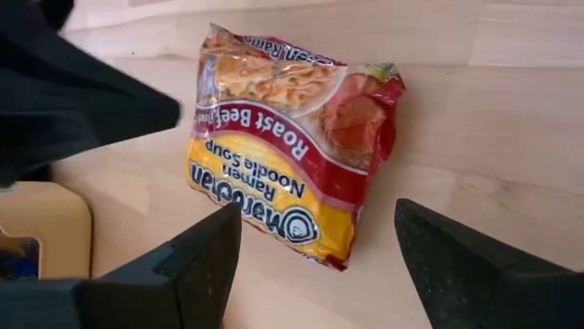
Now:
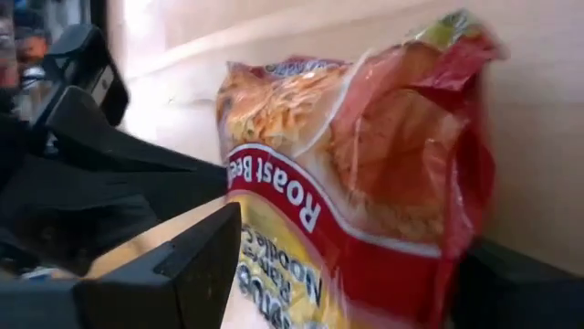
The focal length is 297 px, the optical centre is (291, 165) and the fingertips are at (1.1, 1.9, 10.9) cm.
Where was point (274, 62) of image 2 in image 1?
[251, 35]
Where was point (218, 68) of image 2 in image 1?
[187, 28]
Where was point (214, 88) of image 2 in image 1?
[185, 45]
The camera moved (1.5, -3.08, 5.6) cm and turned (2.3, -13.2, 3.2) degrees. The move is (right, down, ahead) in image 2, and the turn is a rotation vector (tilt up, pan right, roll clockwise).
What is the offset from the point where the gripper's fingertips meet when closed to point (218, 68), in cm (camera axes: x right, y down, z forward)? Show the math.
Same point in image 1: (187, 28)
Lens distortion: small
Without the rotation = (187, 28) rotated by (-2.3, 13.2, -3.2) degrees = (254, 53)
Parallax in x = 254 − 218 = 36 px
Pixels from centre = 254 − 291 = -37 px
Depth = (focal length × move right − pixels from centre × move ahead) / parallax = (297 × 1.5 − (-37) × 5.6) / 36 = (445.5 − (-207.2)) / 36 = 652.7 / 36 = 18.1 cm
Right of the camera = (x − centre x) × depth / focal length = (218 − 291) × 18.1 / 297 = -4.4 cm
Down from the camera = (y − centre y) × depth / focal length = (68 − 165) × 18.1 / 297 = -5.9 cm
Offset = (right, down, depth) − fingertips = (-4.4, -5.9, 18.1) − (1.1, 1.9, 10.9) = (-5.5, -7.8, 7.2) cm
Is that point where the fingertips would close? no
